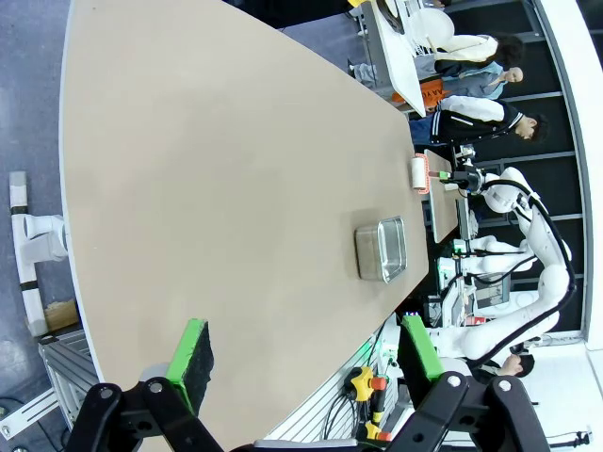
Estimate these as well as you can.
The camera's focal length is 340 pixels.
In the depth comparison of the spot at pixel [342, 339] and the spot at pixel [148, 339], the closer one is the spot at pixel [148, 339].
The depth at the spot at pixel [154, 257] is 11.8 in.
The real-world distance between the spot at pixel [342, 339] and the spot at pixel [148, 339] is approximately 15.4 in.
Relative to the camera, the spot at pixel [272, 323] sits at a depth of 17.2 in.
Measured from the camera, the spot at pixel [587, 159] is 125.2 in away.
From where the picture was taken, the spot at pixel [235, 220] is about 15.6 in away.
From where the picture was taken, the spot at pixel [103, 273] is about 10.0 in away.
A straight line from the spot at pixel [235, 220] to the spot at pixel [154, 257] would be 4.7 in long.
